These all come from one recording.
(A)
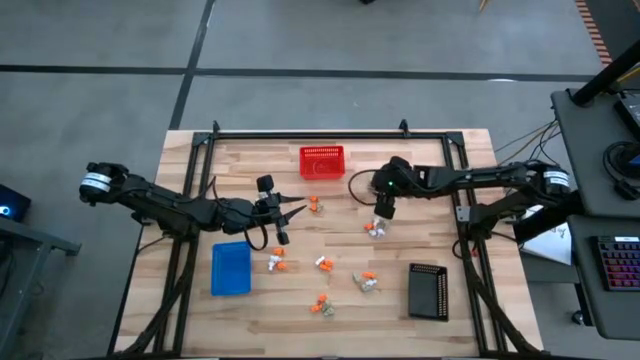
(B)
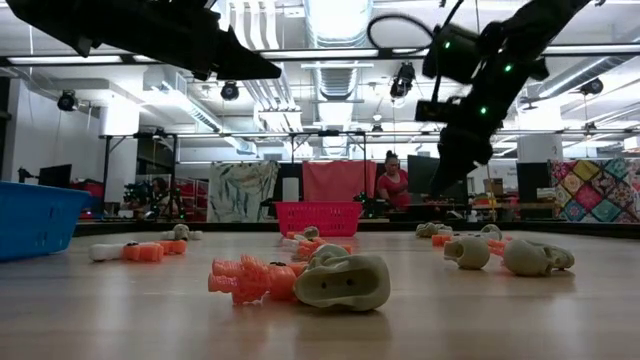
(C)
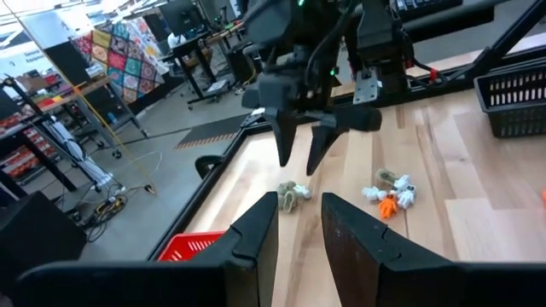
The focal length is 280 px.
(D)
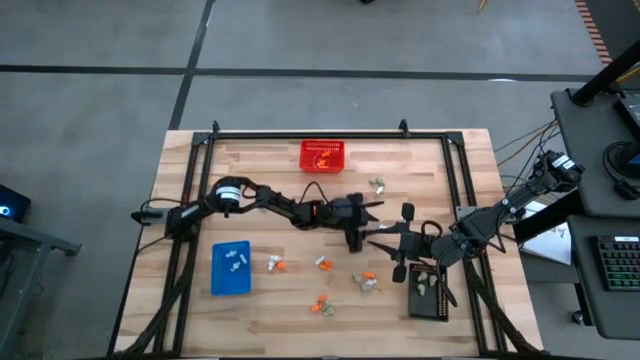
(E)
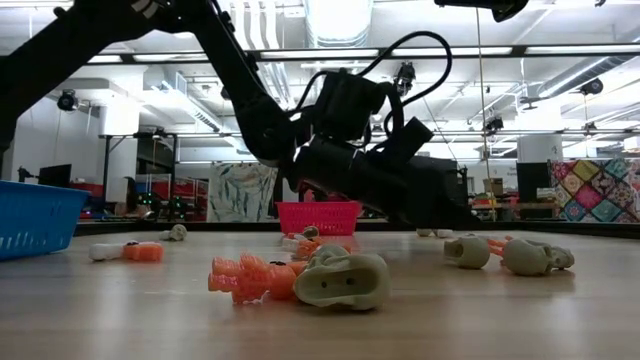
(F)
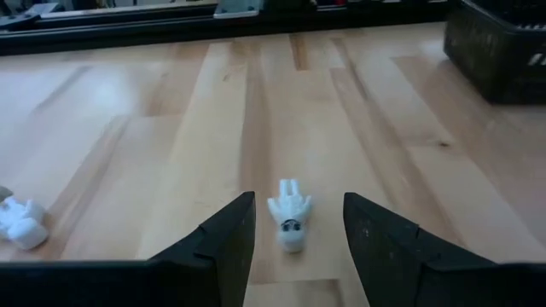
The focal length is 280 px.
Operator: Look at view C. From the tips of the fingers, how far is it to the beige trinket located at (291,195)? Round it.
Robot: about 0.33 m
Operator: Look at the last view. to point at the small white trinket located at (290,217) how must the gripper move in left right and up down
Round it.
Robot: left: 0.00 m, then down: 0.01 m
